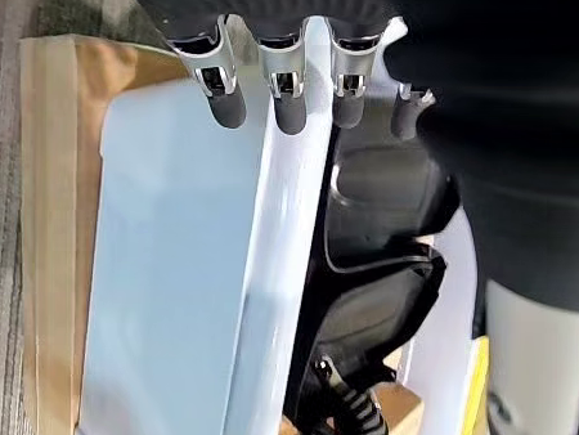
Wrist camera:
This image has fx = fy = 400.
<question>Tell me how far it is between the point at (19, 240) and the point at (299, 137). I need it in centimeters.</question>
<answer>About 53.3 cm</answer>
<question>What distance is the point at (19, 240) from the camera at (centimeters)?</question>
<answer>About 55.9 cm</answer>
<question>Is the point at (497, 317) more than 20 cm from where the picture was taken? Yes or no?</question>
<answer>No</answer>
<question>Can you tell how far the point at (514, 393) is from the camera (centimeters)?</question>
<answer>About 6.9 cm</answer>
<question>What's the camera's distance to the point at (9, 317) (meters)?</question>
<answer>About 0.577 m</answer>
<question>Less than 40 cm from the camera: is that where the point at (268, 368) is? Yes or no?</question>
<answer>Yes</answer>
